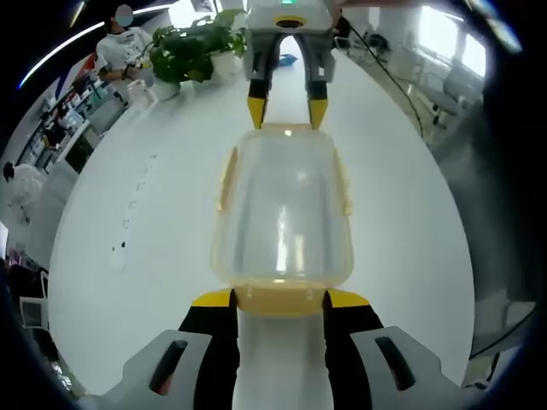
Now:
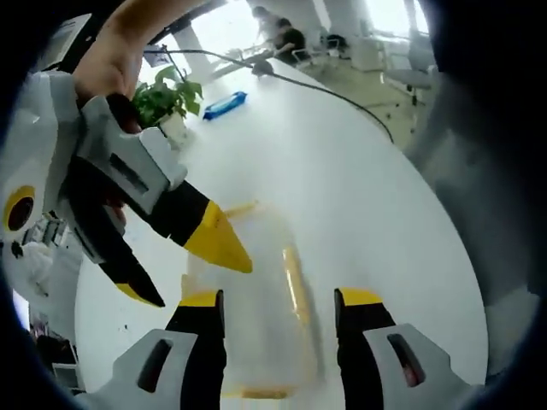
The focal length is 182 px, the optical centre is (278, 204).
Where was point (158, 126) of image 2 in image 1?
[208, 58]
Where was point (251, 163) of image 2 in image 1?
[304, 113]
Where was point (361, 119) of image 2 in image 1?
[400, 113]
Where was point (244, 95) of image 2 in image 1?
[293, 58]
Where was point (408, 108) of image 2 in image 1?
[429, 124]
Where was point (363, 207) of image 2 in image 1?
[397, 174]
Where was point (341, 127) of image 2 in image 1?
[383, 113]
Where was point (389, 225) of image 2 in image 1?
[414, 193]
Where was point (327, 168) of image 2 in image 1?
[372, 138]
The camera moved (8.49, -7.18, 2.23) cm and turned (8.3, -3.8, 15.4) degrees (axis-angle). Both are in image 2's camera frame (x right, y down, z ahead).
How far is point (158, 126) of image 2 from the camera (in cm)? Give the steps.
In image 1: (208, 58)
Lens distortion: too large to triangulate
Depth by eye: about 42.6 cm
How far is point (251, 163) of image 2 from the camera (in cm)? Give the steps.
In image 1: (304, 113)
Lens distortion: too large to triangulate
Depth by eye: about 34.9 cm
